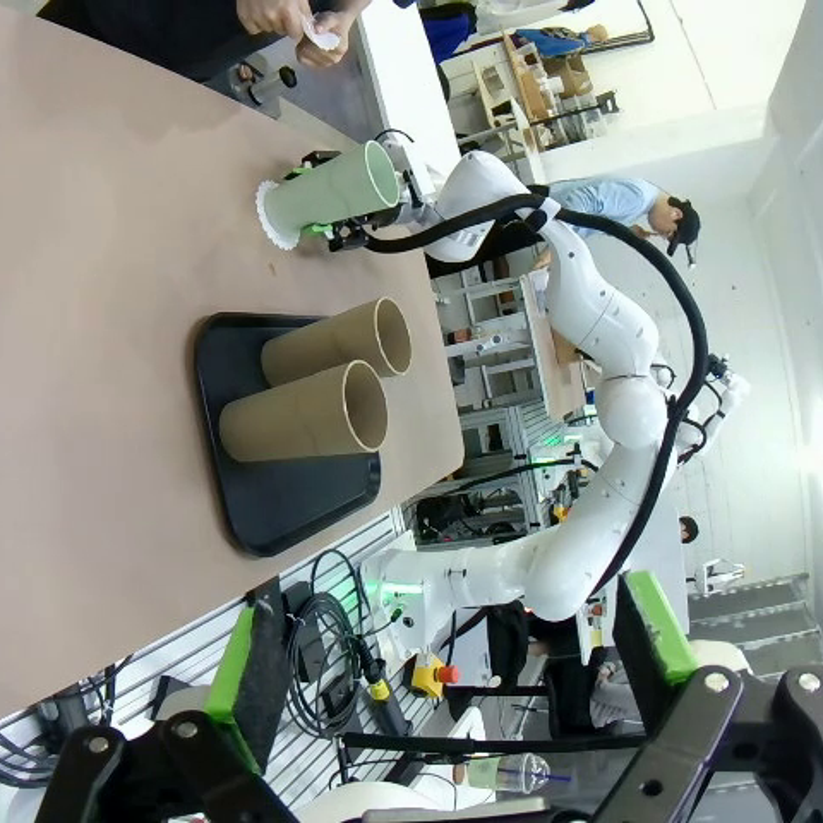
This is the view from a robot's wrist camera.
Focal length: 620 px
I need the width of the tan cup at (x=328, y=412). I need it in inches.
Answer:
approx. 2.9 inches
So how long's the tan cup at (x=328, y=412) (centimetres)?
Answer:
approx. 17.1 centimetres
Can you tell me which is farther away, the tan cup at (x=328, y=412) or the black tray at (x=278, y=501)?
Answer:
the black tray
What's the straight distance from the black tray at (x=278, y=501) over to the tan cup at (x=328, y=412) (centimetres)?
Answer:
approx. 18.1 centimetres
